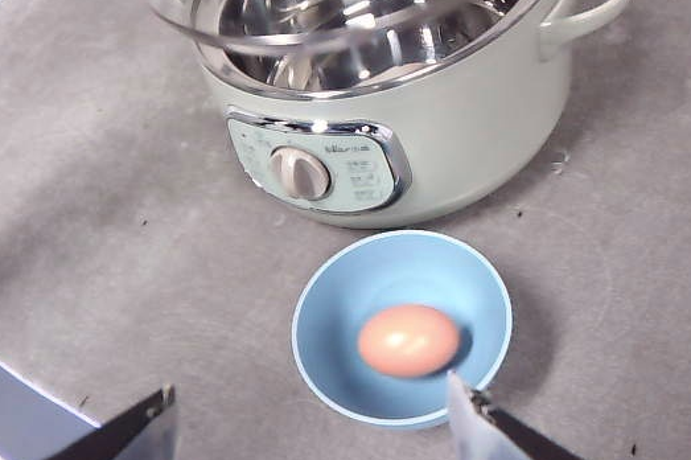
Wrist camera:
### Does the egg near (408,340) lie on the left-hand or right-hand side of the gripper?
right

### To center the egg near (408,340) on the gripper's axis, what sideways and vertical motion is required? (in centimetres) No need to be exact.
right: 5, down: 8

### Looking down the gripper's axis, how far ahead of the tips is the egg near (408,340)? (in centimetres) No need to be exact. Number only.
19

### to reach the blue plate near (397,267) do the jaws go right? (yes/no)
Yes.

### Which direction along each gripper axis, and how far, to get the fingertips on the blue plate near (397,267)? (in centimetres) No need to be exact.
right: 5, down: 5, forward: 24

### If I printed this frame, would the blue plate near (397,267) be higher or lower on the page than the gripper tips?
Higher.

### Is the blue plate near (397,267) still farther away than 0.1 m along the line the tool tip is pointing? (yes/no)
Yes.

